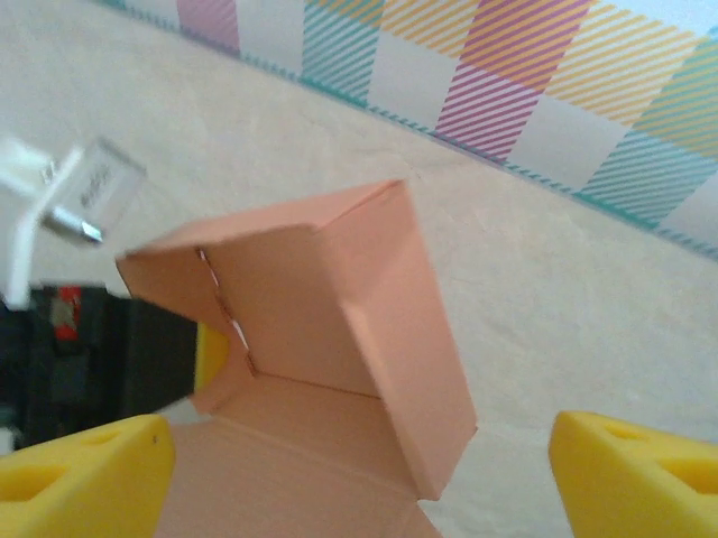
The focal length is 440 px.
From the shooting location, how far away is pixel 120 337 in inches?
7.79

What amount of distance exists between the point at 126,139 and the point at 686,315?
0.559 meters

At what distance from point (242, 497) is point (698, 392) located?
0.379 m

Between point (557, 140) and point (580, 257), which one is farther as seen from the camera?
point (557, 140)

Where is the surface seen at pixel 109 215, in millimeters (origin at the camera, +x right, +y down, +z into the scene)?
(-108, -24, 193)

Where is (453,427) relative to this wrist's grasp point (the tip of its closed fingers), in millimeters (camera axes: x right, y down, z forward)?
(34, 20, 62)

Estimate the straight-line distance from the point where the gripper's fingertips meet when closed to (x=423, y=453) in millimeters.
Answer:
57

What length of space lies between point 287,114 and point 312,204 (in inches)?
14.29

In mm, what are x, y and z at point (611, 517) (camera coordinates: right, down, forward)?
(43, 41, 73)

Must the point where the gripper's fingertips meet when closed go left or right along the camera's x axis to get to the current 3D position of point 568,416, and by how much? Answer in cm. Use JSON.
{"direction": "right", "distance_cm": 4.1}

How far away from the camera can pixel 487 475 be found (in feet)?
1.011

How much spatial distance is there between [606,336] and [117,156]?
38.9 centimetres

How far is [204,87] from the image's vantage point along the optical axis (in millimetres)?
486

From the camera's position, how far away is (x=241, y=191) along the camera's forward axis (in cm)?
41.5

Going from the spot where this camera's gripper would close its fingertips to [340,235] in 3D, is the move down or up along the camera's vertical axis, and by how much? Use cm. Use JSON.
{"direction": "up", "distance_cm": 4.5}

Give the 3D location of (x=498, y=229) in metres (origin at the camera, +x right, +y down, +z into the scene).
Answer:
(0.141, -0.040, 0.429)

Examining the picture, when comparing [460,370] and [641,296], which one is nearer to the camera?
[460,370]

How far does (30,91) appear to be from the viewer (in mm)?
452

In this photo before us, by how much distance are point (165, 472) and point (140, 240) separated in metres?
0.323

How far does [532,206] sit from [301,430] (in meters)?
0.351

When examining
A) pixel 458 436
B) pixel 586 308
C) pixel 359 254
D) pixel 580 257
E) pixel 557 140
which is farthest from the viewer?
pixel 557 140

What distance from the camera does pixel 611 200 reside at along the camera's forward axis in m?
0.472

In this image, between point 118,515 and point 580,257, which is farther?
point 580,257

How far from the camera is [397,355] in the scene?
5.36 inches

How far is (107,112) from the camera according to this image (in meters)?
0.448

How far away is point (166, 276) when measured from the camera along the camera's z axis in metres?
0.224

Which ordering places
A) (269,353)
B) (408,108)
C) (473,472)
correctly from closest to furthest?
(269,353) < (473,472) < (408,108)
